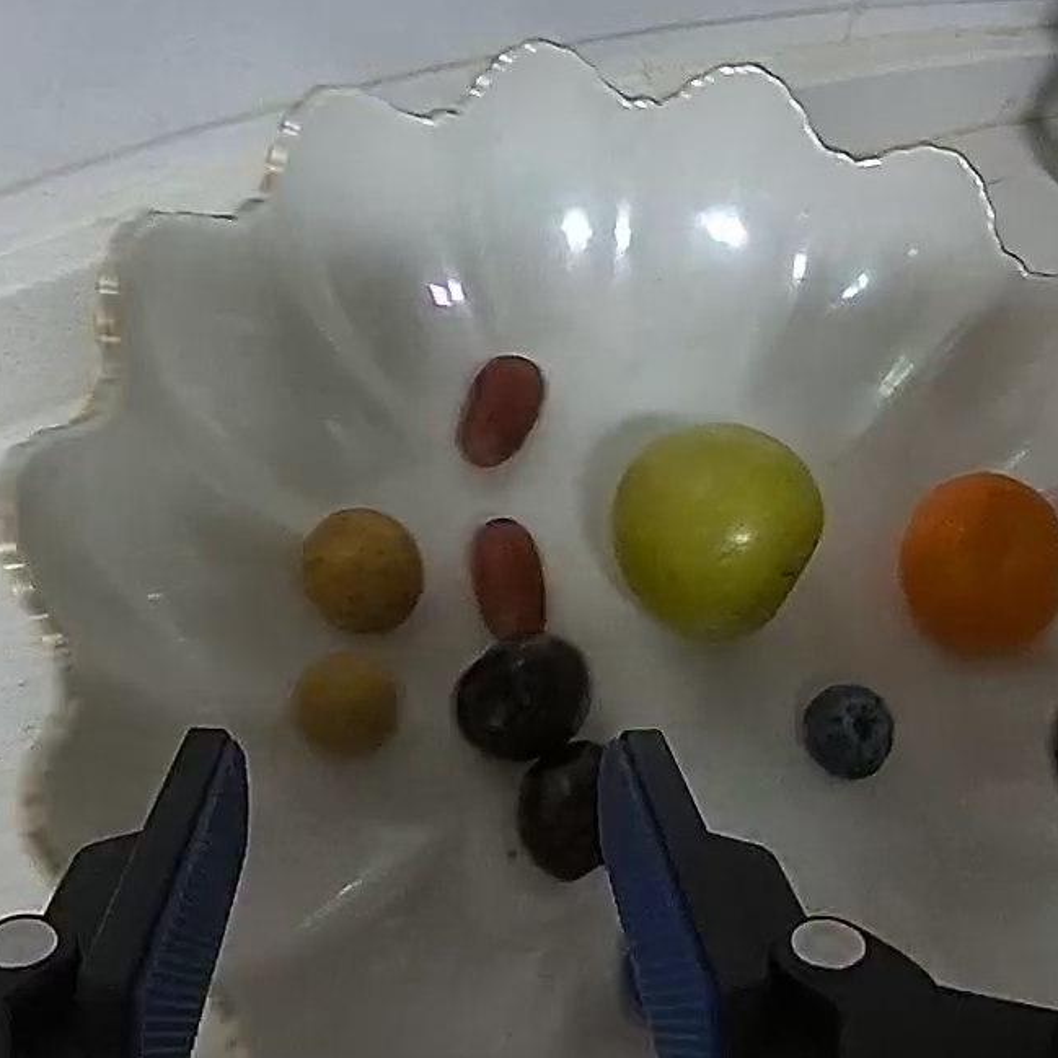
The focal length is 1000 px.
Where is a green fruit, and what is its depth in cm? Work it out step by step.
Location: (719, 515)
Opposite edges: (657, 619), (763, 434)
Span in pixels = sqrt((763 - 657)^2 + (619 - 434)^2) = 213 px
Physical span: about 4.6 cm
Distance from the camera = focal length * physical span / span in pixels = 1000 * 4.6 / 213 = 21.6 cm
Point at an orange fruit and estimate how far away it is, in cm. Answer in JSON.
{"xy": [982, 559], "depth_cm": 21.1}
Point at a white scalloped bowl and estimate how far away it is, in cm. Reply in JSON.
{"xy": [437, 1037], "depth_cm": 15.8}
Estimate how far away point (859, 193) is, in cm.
25.1
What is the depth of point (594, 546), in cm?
24.2
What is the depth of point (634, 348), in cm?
26.8
